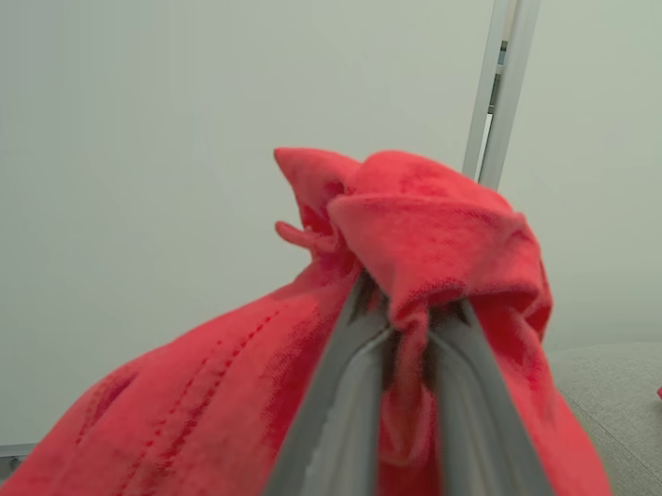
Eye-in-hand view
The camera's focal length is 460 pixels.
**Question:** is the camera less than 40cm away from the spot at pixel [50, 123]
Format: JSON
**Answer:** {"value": false}

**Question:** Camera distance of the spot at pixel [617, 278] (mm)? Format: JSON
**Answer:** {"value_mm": 980}

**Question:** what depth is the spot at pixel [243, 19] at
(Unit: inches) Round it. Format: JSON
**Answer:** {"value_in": 25}

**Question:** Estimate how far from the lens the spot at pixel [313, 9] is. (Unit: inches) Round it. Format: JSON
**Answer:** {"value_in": 25}

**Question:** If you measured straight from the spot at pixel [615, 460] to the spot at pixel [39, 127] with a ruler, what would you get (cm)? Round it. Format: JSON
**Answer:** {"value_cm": 80}

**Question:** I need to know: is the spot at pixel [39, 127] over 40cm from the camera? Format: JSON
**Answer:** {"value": true}

